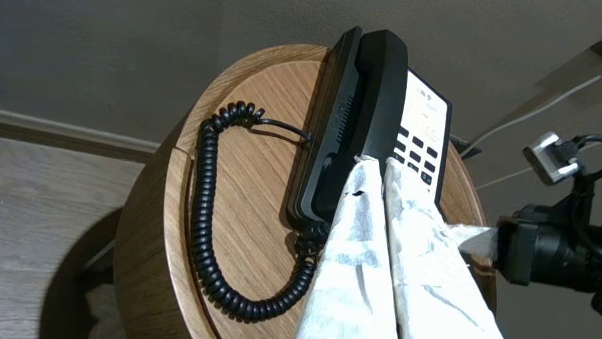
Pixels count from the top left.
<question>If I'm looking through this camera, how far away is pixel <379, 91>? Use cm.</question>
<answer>Somewhere near 39.3 cm.</answer>
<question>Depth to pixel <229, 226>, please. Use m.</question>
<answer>Somewhere near 0.354 m.</answer>
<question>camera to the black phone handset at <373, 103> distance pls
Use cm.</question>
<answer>Its depth is about 38.8 cm.</answer>
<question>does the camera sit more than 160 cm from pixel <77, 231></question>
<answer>No.</answer>
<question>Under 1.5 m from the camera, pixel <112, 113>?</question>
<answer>Yes.</answer>
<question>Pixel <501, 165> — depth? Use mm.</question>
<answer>Roughly 1051 mm.</answer>
